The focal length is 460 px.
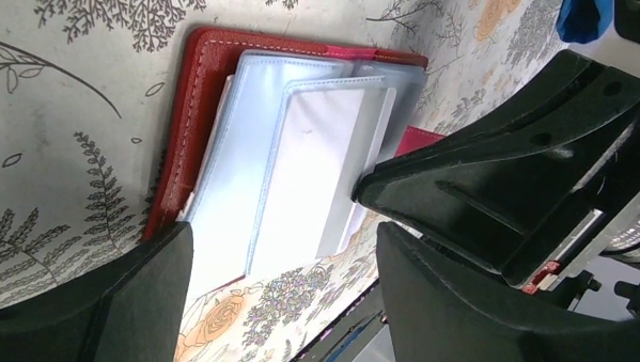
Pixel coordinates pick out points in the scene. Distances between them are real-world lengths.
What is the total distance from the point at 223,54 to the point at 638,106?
0.166 metres

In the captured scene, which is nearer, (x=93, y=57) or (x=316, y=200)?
(x=93, y=57)

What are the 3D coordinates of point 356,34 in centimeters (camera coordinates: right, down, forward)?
(1.4, -5.8, 18.2)

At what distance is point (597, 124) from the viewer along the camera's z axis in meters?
0.187

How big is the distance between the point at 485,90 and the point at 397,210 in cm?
22.0

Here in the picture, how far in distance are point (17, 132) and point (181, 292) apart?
0.206ft

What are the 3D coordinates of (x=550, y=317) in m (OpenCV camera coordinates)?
(0.034, 0.020, 0.071)

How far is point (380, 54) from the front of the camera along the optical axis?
0.631 feet

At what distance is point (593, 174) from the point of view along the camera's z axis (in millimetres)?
199

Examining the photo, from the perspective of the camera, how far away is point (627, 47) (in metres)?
0.228

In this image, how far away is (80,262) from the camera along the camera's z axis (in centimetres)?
12.5

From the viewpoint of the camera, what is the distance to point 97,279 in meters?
0.091

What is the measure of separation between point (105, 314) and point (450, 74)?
26.4 cm

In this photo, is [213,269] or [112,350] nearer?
[112,350]

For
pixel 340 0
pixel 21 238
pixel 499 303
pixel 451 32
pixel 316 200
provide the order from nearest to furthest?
pixel 499 303 → pixel 21 238 → pixel 340 0 → pixel 316 200 → pixel 451 32

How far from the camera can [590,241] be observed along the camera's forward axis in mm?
204

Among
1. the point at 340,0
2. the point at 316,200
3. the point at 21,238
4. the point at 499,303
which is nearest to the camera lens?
the point at 499,303

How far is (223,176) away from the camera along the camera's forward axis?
145 millimetres

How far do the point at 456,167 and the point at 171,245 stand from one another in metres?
0.128

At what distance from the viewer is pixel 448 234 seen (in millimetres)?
221

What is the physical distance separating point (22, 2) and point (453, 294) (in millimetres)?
97

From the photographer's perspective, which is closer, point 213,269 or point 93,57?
point 93,57

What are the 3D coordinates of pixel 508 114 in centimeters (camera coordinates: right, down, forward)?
(8.6, -3.1, 21.5)
